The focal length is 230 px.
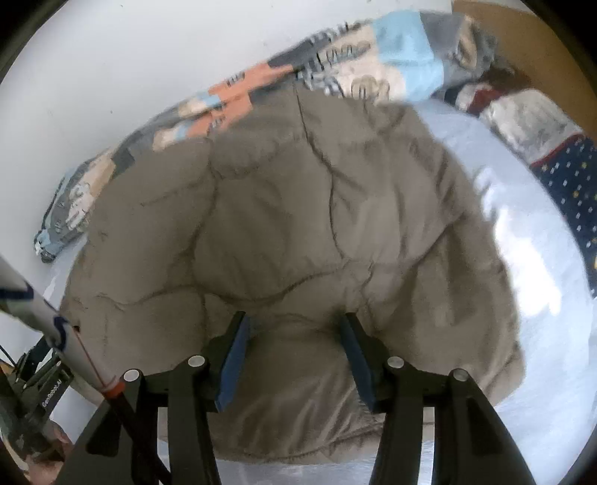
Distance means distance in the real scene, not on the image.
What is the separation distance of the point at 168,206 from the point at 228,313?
102mm

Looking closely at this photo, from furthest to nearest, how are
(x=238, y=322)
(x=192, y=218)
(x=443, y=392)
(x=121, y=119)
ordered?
1. (x=121, y=119)
2. (x=192, y=218)
3. (x=238, y=322)
4. (x=443, y=392)

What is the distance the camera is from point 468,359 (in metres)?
0.094

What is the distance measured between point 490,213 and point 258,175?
26.7cm

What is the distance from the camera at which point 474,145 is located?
282mm

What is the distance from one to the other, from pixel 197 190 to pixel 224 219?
0.132 feet

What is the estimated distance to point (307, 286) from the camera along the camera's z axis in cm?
12.9

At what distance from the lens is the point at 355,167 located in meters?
0.148

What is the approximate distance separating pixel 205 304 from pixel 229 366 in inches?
2.51

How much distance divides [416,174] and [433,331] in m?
0.115

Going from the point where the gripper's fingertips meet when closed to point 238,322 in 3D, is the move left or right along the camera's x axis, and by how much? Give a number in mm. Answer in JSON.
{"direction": "left", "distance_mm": 27}

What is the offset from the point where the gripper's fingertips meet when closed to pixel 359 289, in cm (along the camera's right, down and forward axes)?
(3.7, -1.7, 0.1)

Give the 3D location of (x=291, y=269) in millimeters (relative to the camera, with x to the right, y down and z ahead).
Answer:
(-2, 8, 131)

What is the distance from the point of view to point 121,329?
125mm

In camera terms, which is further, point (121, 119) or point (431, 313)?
point (121, 119)

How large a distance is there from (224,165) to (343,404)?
185 mm

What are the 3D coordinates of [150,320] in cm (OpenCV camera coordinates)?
(-9.7, 4.3, 12.6)

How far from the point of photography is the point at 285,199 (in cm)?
14.4

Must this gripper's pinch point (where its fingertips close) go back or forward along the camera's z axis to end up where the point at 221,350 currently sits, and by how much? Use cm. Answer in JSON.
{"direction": "back", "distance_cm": 4.8}

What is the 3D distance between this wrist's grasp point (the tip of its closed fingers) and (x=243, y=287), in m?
0.037

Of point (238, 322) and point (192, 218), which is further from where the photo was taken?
point (192, 218)

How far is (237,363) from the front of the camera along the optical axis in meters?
0.086

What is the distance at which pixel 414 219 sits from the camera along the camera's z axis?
0.139 metres

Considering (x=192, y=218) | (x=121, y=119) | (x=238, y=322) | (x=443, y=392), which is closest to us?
(x=443, y=392)

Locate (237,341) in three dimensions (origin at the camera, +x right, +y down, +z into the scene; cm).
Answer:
(-2.5, 3.6, 9.1)

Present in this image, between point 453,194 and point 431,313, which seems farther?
point 453,194

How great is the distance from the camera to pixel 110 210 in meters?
0.172
